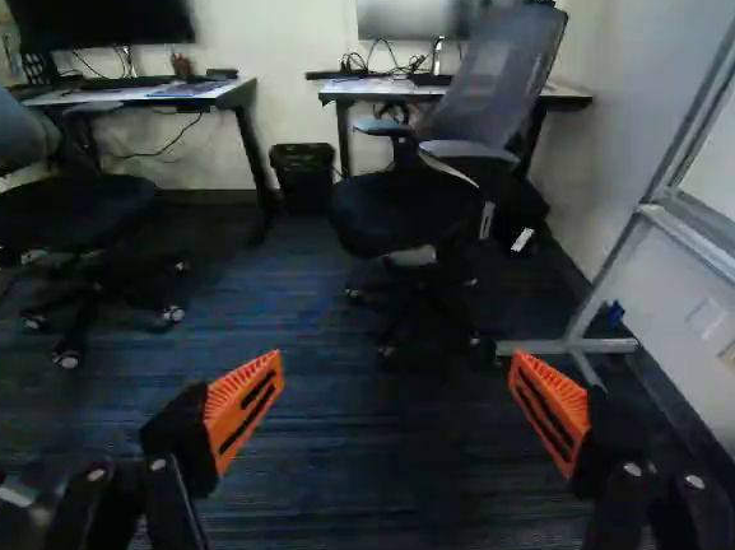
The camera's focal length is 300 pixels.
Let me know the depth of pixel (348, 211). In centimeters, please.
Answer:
Roughly 98.5 centimeters from the viewpoint.
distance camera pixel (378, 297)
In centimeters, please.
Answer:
It's about 143.7 centimeters away.
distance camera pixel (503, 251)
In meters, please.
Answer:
It's 1.709 meters away.
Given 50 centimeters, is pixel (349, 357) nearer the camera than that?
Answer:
No
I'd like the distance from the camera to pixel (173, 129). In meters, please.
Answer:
I'd estimate 2.021 meters.
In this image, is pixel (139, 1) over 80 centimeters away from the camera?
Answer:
Yes
